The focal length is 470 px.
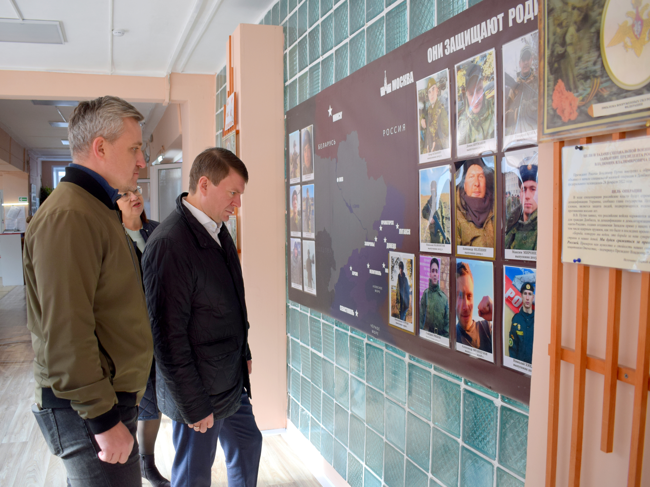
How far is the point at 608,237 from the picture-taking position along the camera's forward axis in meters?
1.03

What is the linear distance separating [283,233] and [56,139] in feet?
32.0

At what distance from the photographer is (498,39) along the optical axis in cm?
145

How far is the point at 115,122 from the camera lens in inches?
57.3

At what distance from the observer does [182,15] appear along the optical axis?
155 inches

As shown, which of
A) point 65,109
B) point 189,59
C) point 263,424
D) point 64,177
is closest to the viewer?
point 64,177

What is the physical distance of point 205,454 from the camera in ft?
6.31

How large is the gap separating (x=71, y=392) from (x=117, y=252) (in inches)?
16.4

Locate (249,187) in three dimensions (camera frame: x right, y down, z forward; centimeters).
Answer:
(-55, -41, 341)

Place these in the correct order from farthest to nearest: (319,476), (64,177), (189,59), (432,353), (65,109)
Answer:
1. (65,109)
2. (189,59)
3. (319,476)
4. (432,353)
5. (64,177)

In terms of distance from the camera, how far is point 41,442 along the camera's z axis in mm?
3392

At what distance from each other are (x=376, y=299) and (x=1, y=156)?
32.8 feet

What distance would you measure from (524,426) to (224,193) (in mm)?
1422

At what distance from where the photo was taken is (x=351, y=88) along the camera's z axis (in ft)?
7.78

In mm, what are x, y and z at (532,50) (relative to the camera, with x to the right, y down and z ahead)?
(577, -538, 1322)

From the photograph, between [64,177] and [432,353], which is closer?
[64,177]

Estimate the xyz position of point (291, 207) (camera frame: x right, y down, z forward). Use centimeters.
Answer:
(-24, -25, 330)

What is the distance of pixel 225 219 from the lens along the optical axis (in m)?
2.12

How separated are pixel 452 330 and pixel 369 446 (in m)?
1.00

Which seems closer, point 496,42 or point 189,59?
point 496,42

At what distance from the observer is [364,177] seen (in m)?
2.25

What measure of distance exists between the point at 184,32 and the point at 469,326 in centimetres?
380

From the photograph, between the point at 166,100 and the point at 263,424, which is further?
the point at 166,100
